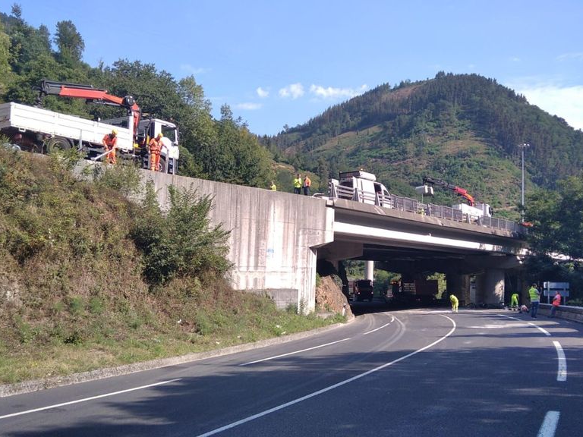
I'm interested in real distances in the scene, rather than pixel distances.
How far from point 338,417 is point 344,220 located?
23.3 metres

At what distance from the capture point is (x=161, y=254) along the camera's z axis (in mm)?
19271

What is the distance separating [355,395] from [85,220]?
1120cm

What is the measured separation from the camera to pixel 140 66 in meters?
62.0

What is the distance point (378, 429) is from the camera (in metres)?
7.50

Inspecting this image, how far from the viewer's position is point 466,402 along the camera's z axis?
885 centimetres

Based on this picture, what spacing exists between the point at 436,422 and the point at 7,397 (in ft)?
24.2

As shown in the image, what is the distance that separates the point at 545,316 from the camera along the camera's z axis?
106ft

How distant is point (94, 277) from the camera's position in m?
17.4

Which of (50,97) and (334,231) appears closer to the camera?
(334,231)

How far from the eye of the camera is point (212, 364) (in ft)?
48.4

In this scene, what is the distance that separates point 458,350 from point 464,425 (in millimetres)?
8442

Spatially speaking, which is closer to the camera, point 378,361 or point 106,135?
point 378,361

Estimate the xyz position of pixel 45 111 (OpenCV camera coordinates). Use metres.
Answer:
(-8.95, -3.88, 23.16)

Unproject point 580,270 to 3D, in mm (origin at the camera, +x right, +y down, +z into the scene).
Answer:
(20516, 3694, 43953)

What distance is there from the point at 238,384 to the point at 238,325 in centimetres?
923

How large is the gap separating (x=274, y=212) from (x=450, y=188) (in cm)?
3168

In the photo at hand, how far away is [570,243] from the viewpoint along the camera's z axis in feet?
149

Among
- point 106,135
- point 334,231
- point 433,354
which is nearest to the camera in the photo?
point 433,354

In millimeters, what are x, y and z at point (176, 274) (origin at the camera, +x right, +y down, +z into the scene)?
(-3622, 1760, 19947)

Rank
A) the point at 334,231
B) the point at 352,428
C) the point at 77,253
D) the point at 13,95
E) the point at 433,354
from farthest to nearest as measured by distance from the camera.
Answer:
the point at 13,95 > the point at 334,231 > the point at 77,253 > the point at 433,354 > the point at 352,428

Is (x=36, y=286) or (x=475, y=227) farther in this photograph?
(x=475, y=227)

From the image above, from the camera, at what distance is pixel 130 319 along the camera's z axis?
17.1m
